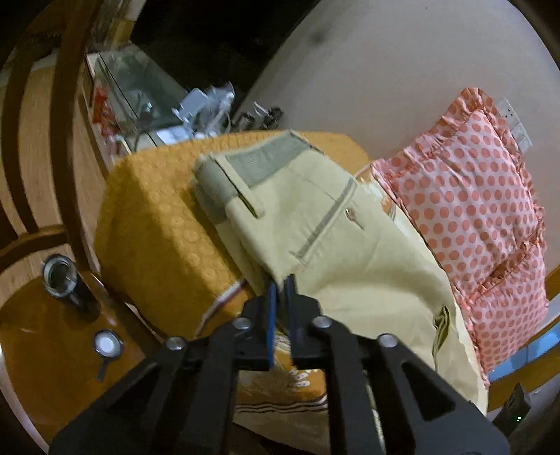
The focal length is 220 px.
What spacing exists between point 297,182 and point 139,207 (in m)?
0.127

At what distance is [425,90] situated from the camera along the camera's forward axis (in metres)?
0.410

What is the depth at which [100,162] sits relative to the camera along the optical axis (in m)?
0.730

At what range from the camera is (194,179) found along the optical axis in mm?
142

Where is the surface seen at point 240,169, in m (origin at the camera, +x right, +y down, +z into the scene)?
(-0.028, -0.043, 0.149)

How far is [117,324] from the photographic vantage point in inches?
11.34

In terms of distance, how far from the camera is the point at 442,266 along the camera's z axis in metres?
0.433

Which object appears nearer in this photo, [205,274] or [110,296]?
[205,274]

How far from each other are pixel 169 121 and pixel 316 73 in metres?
0.504

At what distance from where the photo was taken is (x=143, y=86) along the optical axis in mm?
655

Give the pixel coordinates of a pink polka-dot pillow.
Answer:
(483, 217)

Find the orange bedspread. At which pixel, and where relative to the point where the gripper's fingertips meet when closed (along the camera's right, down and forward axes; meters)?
(154,217), offset (-0.080, -0.042, -0.009)

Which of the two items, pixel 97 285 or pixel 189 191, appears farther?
pixel 97 285

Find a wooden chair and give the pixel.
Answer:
(53,315)

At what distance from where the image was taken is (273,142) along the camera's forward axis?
0.197 meters

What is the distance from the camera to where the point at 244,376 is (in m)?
0.142

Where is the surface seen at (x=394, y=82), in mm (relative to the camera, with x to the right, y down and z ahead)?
(339, -428, 450)

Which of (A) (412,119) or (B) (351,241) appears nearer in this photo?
(B) (351,241)

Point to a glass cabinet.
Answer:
[140, 91]

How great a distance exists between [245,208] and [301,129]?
626 millimetres

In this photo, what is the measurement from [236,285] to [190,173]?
9.0cm

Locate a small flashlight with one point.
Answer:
(65, 280)
